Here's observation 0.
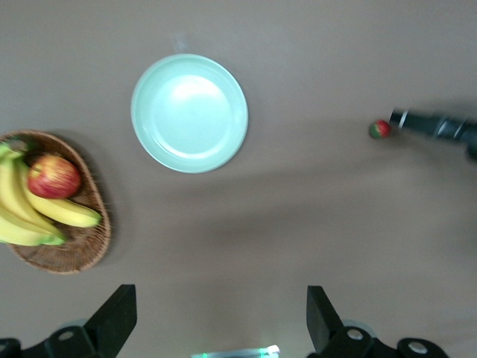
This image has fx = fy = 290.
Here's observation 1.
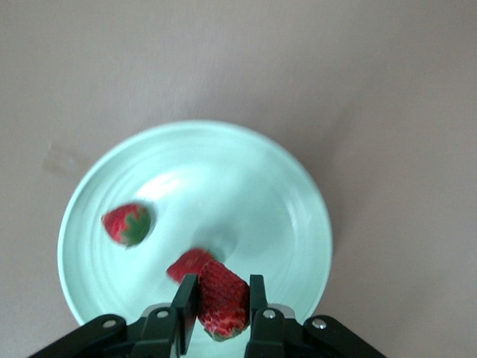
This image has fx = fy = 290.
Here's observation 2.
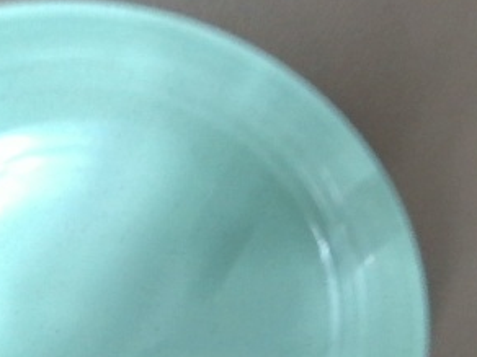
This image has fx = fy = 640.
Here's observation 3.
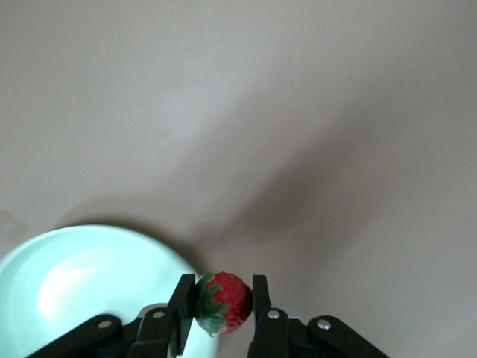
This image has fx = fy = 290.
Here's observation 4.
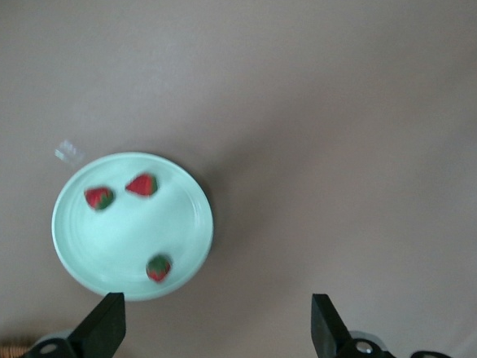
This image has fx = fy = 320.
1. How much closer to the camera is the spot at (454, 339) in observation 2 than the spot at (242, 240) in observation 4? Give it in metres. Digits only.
0.252
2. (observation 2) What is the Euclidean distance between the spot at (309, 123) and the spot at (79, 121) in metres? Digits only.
0.060
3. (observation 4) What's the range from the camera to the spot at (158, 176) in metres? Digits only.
0.413
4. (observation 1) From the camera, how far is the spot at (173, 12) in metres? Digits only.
0.201
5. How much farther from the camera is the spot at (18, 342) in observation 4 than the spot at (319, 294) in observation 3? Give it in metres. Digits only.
0.160
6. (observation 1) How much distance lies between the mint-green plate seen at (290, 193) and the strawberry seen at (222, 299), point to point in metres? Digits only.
0.097
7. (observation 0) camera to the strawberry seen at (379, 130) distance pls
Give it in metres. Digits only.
0.524
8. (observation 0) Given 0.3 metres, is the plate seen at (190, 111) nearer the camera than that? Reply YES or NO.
NO
